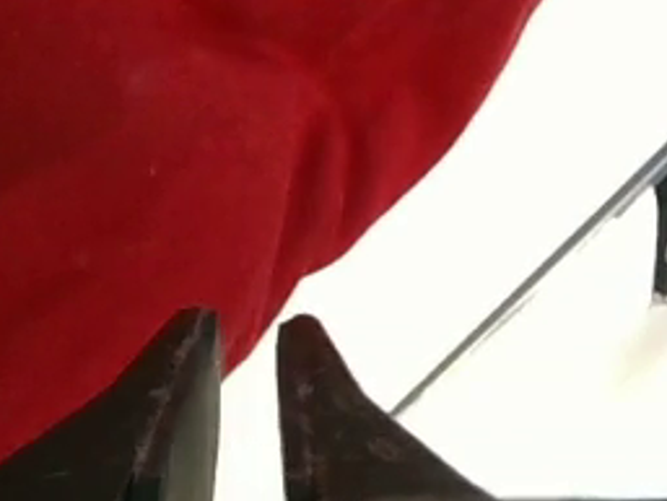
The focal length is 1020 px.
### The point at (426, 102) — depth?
Roughly 25.6 centimetres from the viewpoint.

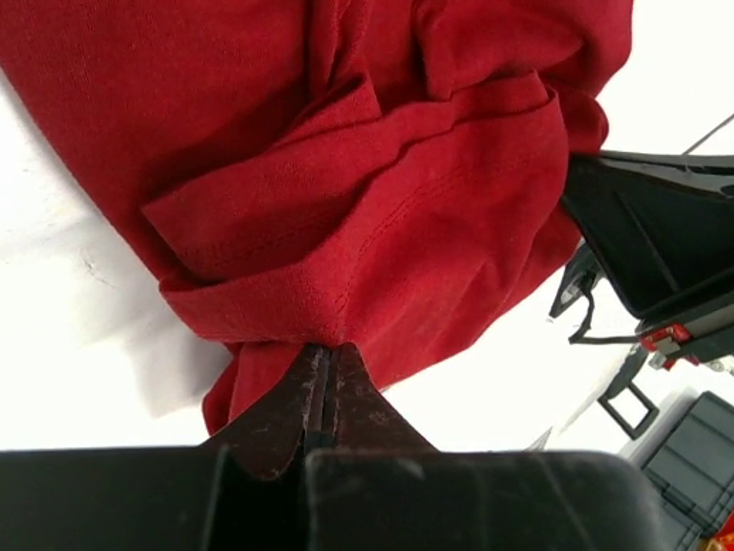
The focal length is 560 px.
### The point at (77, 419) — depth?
Roughly 18.6 centimetres from the viewpoint.

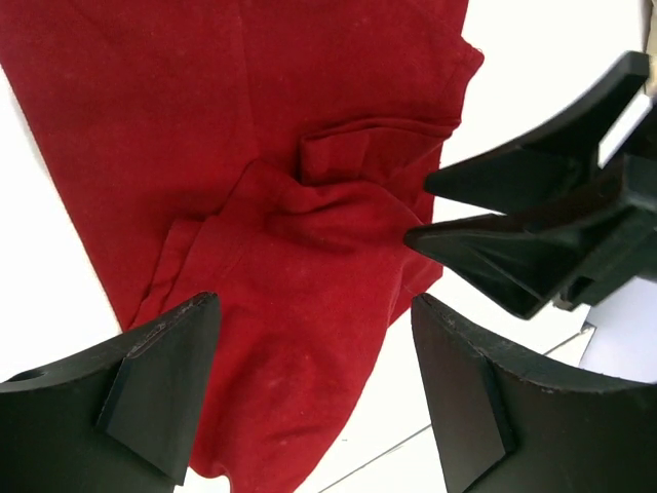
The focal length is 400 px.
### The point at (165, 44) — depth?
Roughly 17.4 centimetres from the viewpoint.

